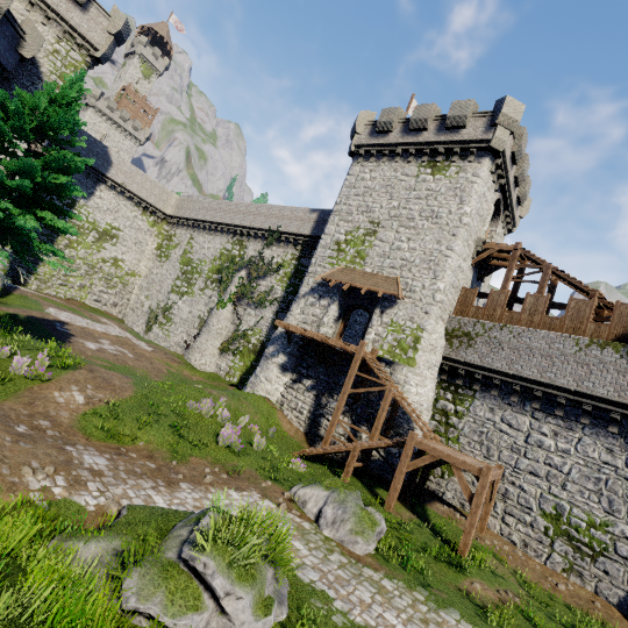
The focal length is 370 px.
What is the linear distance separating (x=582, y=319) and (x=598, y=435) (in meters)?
5.48

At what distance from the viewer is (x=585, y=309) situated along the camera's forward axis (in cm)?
1834

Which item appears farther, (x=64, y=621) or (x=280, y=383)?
(x=280, y=383)

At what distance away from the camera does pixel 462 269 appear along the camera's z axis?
22775 millimetres

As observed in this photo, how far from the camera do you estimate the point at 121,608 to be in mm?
5634

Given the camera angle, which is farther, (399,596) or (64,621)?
(399,596)

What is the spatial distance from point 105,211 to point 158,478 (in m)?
36.1

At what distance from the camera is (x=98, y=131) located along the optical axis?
66319mm

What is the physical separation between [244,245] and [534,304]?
81.4 feet

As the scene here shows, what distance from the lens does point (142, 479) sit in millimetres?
10306

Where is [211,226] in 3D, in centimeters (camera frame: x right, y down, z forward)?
(-1081, -932, 3887)

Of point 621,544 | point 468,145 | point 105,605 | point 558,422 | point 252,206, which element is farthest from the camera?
point 252,206

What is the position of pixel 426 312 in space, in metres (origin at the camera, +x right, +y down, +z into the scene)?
(6.38, -0.15, 21.13)

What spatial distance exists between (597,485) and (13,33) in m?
39.1

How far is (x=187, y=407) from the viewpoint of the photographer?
16208mm

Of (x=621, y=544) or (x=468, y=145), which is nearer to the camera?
(x=621, y=544)

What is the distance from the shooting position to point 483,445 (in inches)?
760

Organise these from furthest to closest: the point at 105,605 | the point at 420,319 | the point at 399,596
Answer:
the point at 420,319 → the point at 399,596 → the point at 105,605

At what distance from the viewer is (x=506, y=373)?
63.2 feet

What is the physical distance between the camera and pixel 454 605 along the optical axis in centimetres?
1017

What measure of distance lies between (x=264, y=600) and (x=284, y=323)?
1830 centimetres

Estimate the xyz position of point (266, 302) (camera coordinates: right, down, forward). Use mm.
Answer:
(-4002, -1012, 31704)

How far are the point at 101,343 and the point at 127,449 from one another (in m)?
17.2
